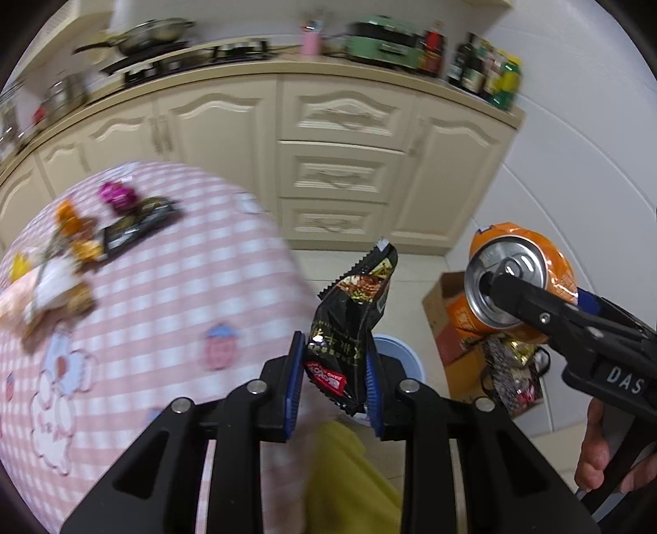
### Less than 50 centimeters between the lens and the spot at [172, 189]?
Yes.

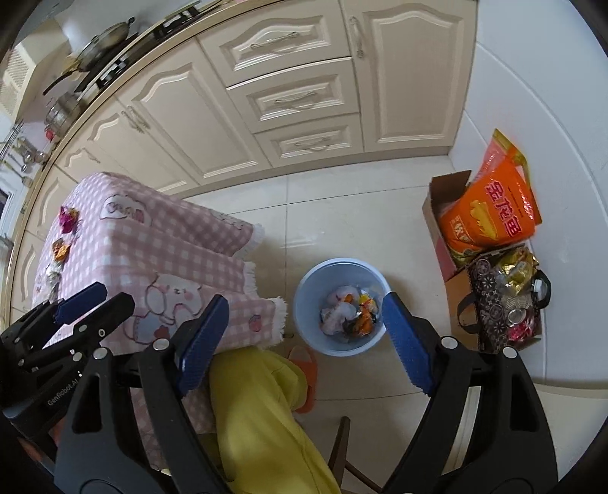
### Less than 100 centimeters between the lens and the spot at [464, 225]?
Yes.

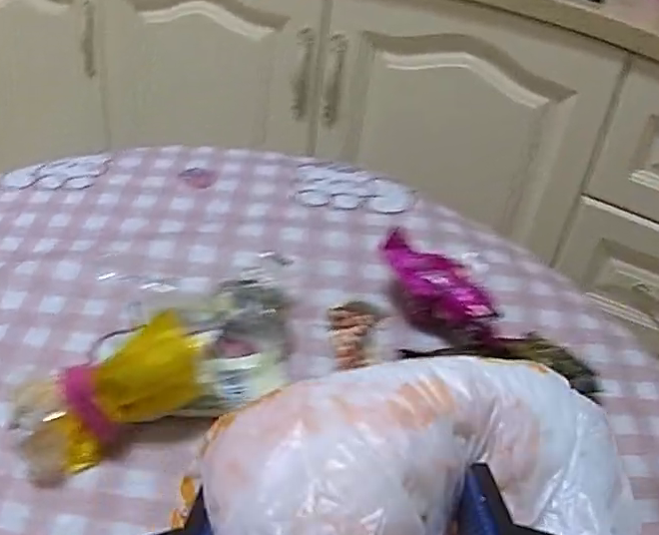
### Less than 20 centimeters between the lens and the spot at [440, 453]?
Yes.

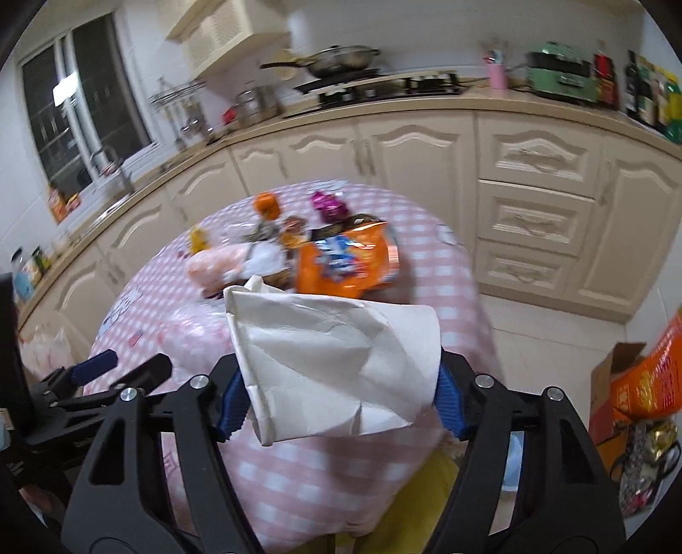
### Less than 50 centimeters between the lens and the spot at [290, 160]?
No.

